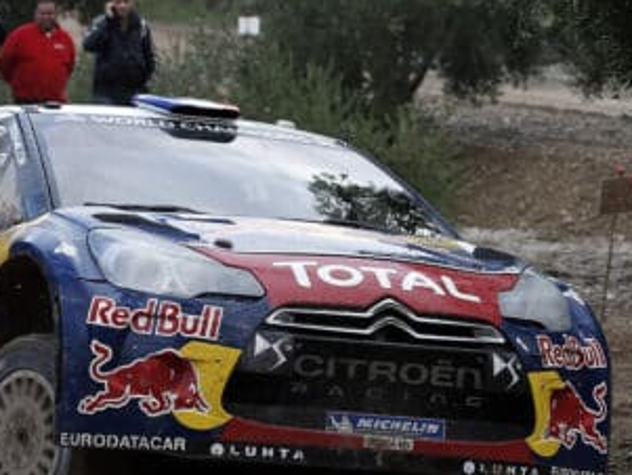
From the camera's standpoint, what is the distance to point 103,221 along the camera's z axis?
30.1ft

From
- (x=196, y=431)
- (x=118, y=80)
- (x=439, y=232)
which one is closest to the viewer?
(x=196, y=431)

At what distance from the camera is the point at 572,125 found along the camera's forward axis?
36847 millimetres

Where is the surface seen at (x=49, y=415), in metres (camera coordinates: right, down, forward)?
(-0.89, 0.59, 8.72)

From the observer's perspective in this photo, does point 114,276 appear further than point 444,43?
No

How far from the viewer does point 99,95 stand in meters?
22.1

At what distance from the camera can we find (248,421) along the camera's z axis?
336 inches

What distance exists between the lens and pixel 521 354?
8936mm

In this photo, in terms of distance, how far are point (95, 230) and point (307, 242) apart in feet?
2.42

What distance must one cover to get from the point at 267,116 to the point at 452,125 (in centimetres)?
1117

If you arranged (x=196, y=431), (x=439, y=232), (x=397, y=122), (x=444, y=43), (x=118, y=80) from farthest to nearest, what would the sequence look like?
(x=444, y=43) > (x=397, y=122) > (x=118, y=80) > (x=439, y=232) > (x=196, y=431)

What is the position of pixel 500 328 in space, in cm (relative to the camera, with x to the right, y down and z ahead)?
(63, 31, 893)

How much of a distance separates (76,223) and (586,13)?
3632mm

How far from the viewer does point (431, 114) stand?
32.2 meters

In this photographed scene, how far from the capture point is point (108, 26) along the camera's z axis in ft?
71.3

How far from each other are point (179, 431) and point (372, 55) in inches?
1028

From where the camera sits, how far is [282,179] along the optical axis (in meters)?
10.1

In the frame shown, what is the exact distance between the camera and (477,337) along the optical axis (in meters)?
8.86

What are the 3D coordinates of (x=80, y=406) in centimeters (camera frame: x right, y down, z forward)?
(-76, 55, 850)

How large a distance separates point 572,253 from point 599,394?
47.2ft

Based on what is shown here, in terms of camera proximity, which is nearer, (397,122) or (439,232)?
(439,232)

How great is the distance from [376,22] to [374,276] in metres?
25.7

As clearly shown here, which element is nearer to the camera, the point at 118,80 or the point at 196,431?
the point at 196,431
